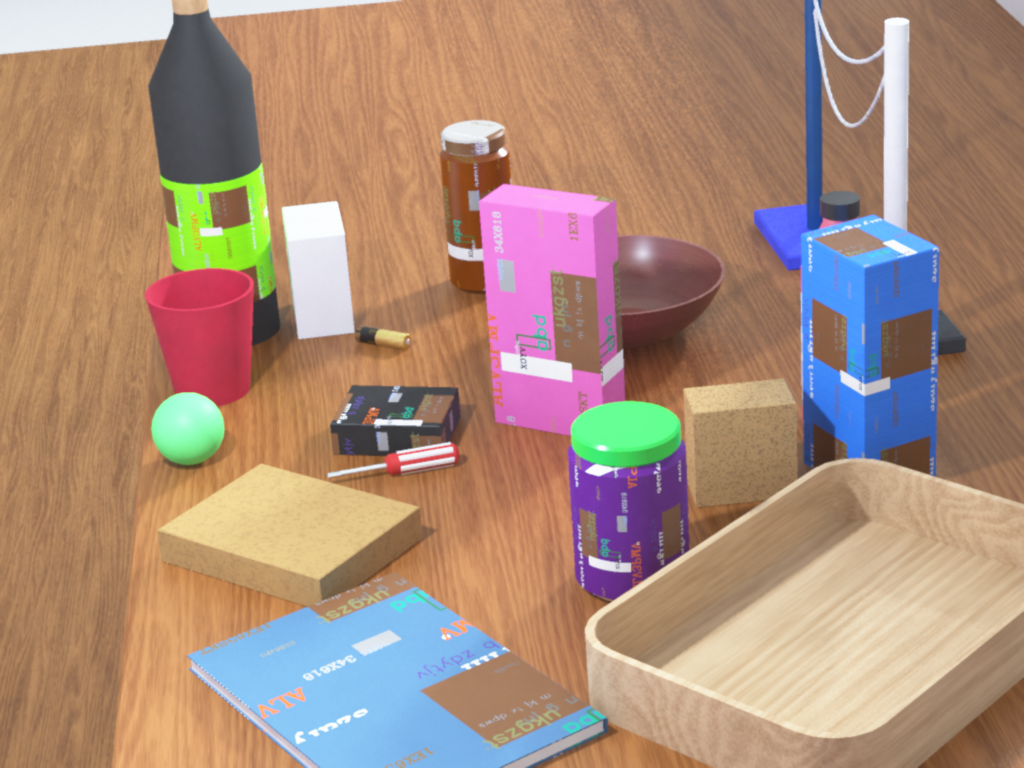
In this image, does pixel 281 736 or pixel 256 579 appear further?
pixel 256 579

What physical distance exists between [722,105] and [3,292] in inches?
95.57

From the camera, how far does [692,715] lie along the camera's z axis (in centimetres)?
141.3

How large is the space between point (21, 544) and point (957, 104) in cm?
180.1

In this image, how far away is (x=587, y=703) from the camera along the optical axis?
148.9 cm

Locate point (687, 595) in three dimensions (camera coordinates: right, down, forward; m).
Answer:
(0.118, 0.142, 1.558)

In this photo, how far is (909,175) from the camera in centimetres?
231.4

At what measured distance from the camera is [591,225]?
1746mm

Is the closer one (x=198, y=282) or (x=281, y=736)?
(x=281, y=736)

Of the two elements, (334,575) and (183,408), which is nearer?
(334,575)

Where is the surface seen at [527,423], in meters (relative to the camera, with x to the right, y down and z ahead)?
(0.012, 0.032, 1.852)

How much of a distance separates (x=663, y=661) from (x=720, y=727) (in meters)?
0.129

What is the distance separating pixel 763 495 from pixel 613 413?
0.592 ft

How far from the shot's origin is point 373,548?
1650mm

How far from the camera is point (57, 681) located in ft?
10.787

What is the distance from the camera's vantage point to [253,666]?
60.41 inches

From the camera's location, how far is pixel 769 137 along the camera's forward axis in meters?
2.443
